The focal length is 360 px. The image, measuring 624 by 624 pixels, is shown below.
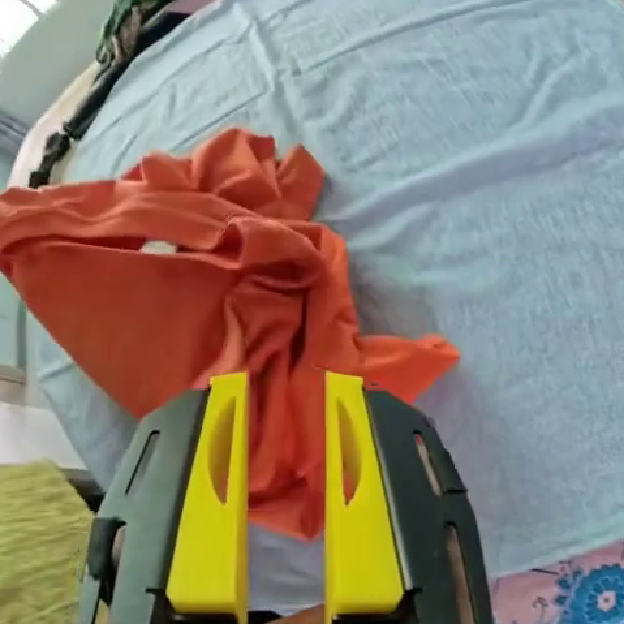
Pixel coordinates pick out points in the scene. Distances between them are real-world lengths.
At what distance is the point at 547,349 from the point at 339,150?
25.3 centimetres

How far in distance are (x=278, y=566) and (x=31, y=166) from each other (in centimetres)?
235.5

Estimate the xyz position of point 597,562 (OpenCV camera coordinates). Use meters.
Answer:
(0.184, 0.140, 0.149)

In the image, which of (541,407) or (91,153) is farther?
(91,153)

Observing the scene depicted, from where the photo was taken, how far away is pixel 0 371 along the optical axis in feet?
5.925

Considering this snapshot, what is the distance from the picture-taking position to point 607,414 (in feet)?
0.590

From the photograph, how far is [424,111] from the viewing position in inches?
12.78

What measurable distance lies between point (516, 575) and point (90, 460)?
0.416 m

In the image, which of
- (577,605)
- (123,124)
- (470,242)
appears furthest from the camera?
(123,124)

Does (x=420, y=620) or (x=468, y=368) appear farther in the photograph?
(x=468, y=368)

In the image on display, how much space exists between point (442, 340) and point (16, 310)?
9.520 ft

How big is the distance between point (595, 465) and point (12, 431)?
285.5 cm

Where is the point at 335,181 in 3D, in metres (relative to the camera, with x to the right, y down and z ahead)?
(0.022, -0.119, 0.328)

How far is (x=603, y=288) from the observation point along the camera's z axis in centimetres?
20.9

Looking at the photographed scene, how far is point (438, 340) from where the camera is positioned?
22.6 centimetres

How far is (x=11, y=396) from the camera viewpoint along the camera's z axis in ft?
6.290

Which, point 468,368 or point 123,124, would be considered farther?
point 123,124

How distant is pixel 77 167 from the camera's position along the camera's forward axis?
636 mm

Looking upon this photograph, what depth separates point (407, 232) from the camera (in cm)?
28.1

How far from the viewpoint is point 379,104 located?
35.0cm

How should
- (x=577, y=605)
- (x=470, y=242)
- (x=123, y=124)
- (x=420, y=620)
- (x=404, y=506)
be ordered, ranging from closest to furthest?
1. (x=420, y=620)
2. (x=404, y=506)
3. (x=577, y=605)
4. (x=470, y=242)
5. (x=123, y=124)

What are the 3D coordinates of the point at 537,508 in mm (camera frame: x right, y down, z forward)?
(141, 111, 175)

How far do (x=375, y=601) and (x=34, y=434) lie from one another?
8.119 ft
